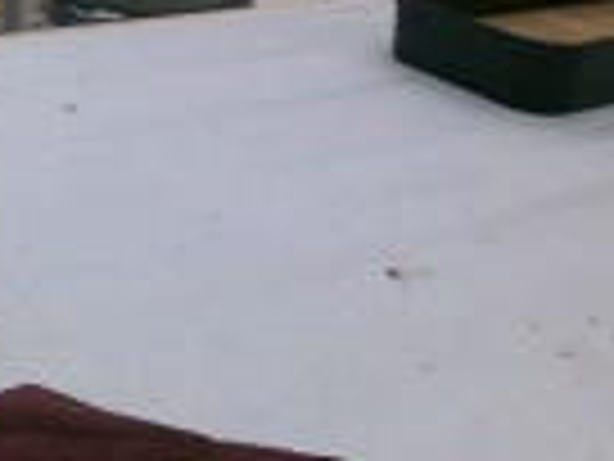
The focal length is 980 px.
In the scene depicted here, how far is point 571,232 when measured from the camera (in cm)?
31.6

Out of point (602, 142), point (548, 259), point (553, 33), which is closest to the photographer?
point (548, 259)

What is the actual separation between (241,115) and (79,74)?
77mm

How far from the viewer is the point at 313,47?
467 millimetres

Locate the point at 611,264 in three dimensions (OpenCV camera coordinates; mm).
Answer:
(87, 9, 301)

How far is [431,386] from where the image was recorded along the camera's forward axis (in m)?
0.235

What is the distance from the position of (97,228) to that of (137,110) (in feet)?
0.321

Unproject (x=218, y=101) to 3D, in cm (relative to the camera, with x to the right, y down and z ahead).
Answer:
(-3.6, -5.1, 38.9)

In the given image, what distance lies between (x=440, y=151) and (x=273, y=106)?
0.069m

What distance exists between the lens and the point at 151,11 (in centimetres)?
131.2

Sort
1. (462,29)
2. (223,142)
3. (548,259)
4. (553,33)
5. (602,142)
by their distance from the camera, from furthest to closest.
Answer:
(553,33) → (462,29) → (602,142) → (223,142) → (548,259)

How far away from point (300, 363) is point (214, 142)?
13.4cm

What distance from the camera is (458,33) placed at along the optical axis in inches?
16.65

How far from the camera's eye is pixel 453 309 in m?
0.267

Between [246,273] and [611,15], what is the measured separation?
33.7 centimetres

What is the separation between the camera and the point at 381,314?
0.260 meters

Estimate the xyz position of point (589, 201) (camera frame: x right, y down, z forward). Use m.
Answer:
(0.091, -0.010, 0.339)

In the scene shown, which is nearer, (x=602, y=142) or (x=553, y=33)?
(x=602, y=142)

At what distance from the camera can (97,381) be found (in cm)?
22.0

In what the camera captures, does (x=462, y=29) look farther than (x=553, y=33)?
No

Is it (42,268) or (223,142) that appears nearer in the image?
(42,268)

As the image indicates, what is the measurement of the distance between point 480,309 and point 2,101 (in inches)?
7.96

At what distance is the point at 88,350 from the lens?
0.756 ft
